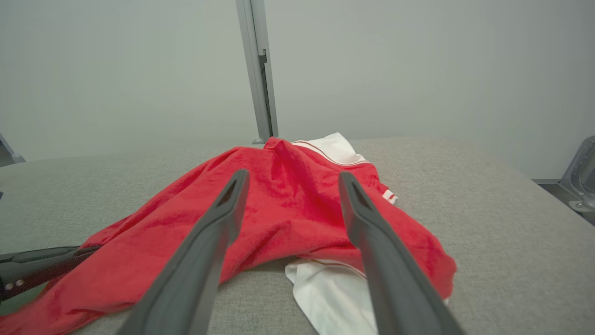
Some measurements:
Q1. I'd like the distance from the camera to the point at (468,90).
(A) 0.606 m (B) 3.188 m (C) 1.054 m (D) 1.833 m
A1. A

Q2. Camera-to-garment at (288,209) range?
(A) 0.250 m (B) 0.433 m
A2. A

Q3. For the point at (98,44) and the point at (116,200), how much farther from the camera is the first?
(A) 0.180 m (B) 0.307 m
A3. B

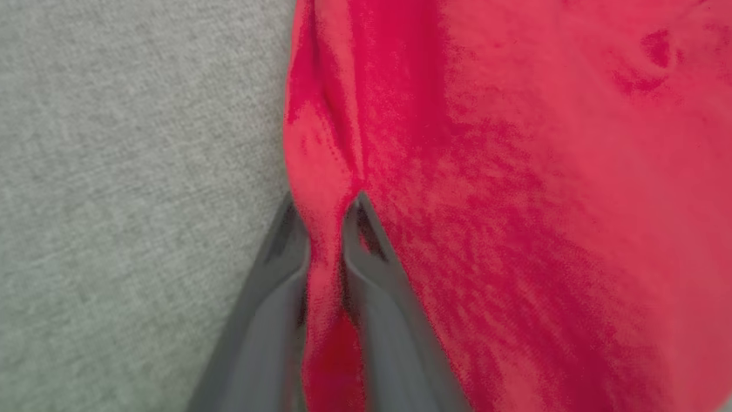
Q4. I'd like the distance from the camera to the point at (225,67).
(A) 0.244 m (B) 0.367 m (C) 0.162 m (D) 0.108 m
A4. D

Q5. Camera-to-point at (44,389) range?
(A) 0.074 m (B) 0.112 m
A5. A

